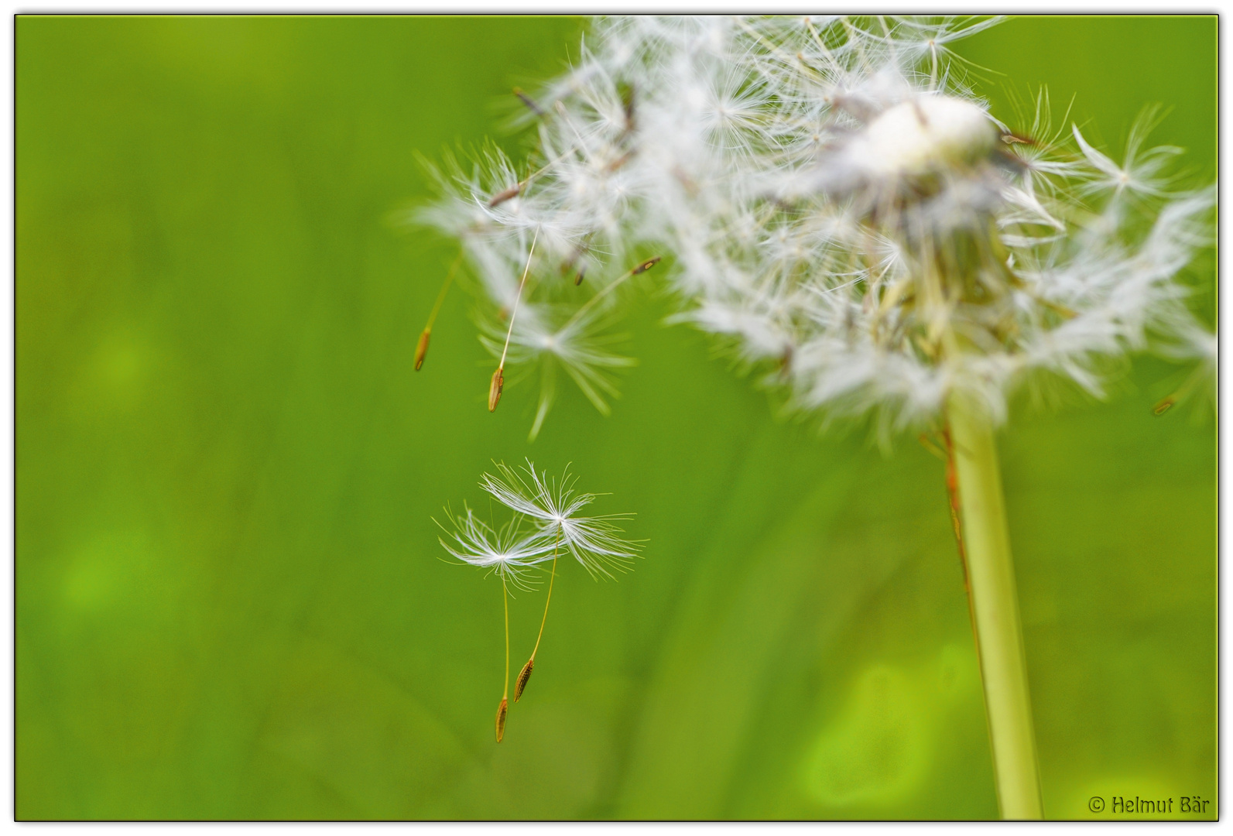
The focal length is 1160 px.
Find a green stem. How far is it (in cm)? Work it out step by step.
Position in the image: (995, 615)
Opposite edges: (962, 399), (1025, 817)
Size in pixels = sqrt((1025 - 962)^2 + (817 - 399)^2) = 423 px
Physical size ≈ 3.4 cm
Depth = focal length * physical size / size in pixels = 1160 * 3.4 / 423 = 9.3 cm
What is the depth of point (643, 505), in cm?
13.4
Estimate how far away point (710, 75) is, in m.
0.106
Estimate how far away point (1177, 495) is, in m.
0.130
